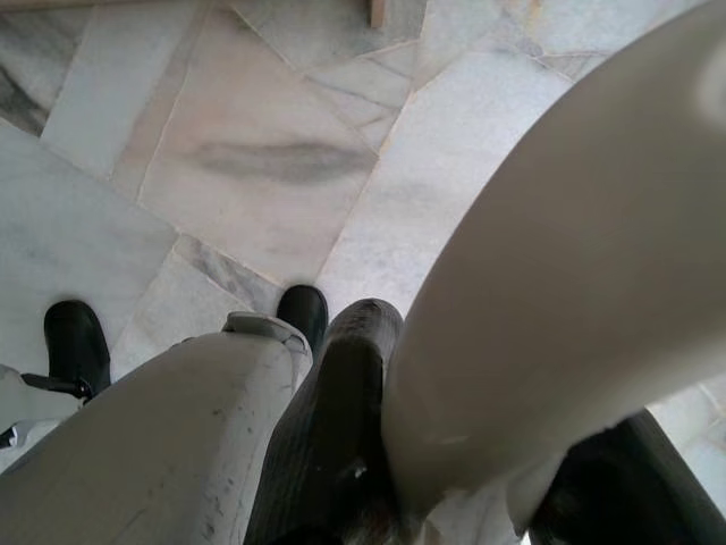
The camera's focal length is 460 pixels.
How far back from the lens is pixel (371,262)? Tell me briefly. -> In this image, the depth of pixel (371,262) is roughly 64.7 cm.
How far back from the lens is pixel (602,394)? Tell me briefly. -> In this image, the depth of pixel (602,394) is roughly 7.2 cm.
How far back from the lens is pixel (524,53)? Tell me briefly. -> In this image, the depth of pixel (524,53) is roughly 64.0 cm.
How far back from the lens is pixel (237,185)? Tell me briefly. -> In this image, the depth of pixel (237,185) is roughly 63.8 cm.
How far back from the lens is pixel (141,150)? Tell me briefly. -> In this image, the depth of pixel (141,150) is roughly 63.4 cm.
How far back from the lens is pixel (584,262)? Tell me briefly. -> In this image, the depth of pixel (584,262) is roughly 7.2 cm.
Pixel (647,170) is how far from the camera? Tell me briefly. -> Pixel (647,170) is at a depth of 7.2 cm.
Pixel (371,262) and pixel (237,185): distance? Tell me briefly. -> The actual distance between pixel (371,262) and pixel (237,185) is close to 21.5 cm.
